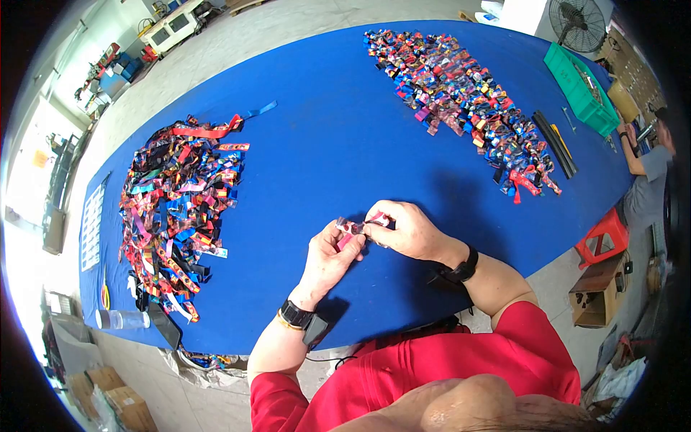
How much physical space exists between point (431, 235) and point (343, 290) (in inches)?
7.73

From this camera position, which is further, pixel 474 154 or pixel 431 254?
pixel 474 154

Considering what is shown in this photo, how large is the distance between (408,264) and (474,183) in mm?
232

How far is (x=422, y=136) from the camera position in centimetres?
47.2

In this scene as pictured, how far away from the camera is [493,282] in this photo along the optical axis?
11.55 inches

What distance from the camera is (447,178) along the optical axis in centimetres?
43.5

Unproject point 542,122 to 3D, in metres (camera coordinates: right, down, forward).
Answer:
(0.616, -0.274, 0.429)

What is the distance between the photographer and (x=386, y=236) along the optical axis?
1.074 feet

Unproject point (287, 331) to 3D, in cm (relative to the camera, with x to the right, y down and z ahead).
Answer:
(-9.3, 20.5, 32.6)

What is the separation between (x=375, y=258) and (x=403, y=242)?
0.11m

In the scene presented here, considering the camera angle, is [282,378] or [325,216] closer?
[282,378]

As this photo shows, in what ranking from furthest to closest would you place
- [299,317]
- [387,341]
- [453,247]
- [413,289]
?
1. [387,341]
2. [413,289]
3. [299,317]
4. [453,247]

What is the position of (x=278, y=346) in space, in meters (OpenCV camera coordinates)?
(-0.111, 0.233, 0.317)

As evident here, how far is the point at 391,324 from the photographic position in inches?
14.87

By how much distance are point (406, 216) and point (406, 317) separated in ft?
0.69

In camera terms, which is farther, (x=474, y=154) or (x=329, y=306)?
(x=474, y=154)

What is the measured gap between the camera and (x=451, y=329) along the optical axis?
15.96 inches

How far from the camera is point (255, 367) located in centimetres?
31.1

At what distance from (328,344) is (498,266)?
1.135 feet

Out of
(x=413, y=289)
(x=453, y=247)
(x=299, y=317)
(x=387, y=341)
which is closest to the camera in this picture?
(x=453, y=247)

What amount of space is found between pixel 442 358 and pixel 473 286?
5.75 inches

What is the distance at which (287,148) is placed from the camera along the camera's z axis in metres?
0.52

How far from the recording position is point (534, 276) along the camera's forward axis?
904 mm
